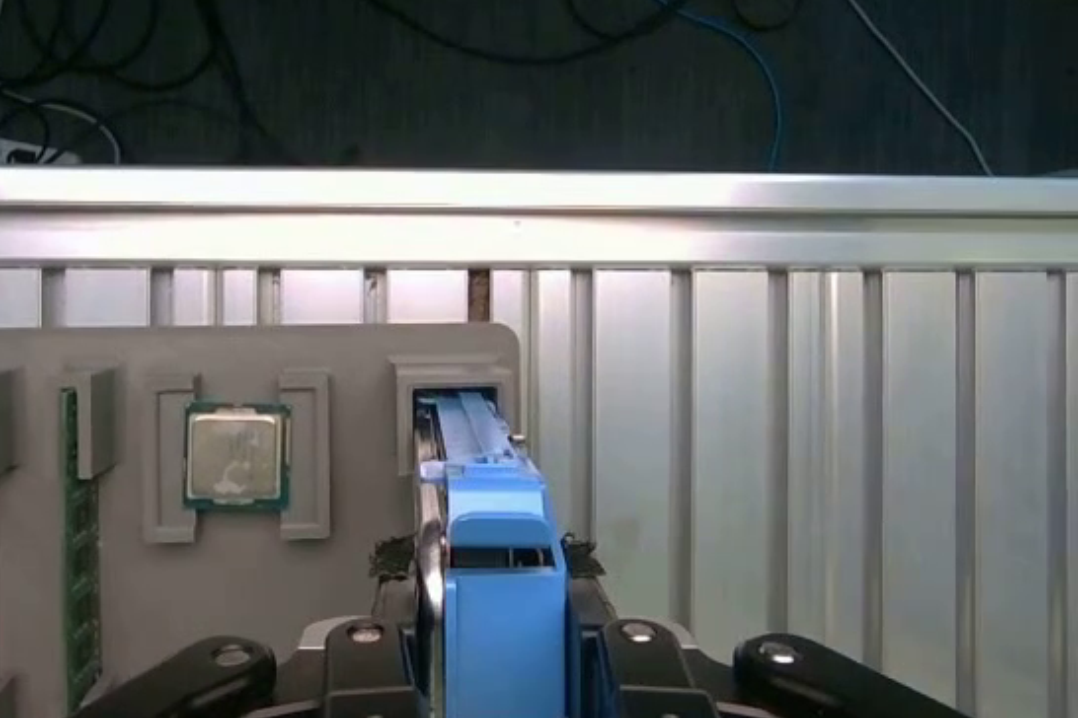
Taking x to grow rightward, would the offset dx = x_centre - x_object for the grey holder plate at pixel column 113, row 367 be positive or negative? Answer: Positive.
If the arm must stay on the far side of the processor chip at pixel column 233, row 456 from the disk, which side of the processor chip at pixel column 233, row 456 should it be on, left or right? Answer: Left.
Is it accurate to tell a viewer of this photo that the processor chip at pixel column 233, row 456 sits on the left side of the disk? Answer: Yes.
Which side edge of the image, left or right, would the grey holder plate at pixel column 113, row 367 reach if pushed sideways along the longest route out? Answer: Right.
In a camera frame with z pointing forward, is the z-offset from the disk to the processor chip at pixel column 233, row 456 negative or positive? Answer: Positive.
